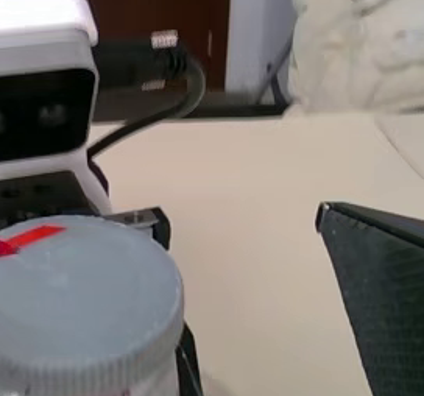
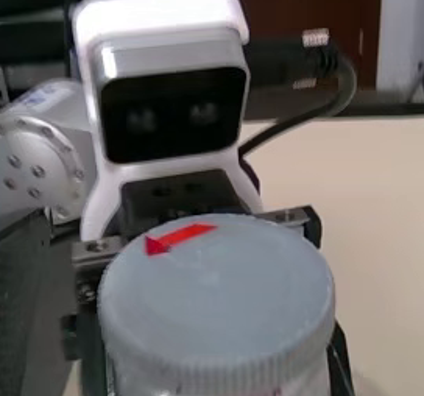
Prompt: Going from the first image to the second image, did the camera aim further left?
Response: yes

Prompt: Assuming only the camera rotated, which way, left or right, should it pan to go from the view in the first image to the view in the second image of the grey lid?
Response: left

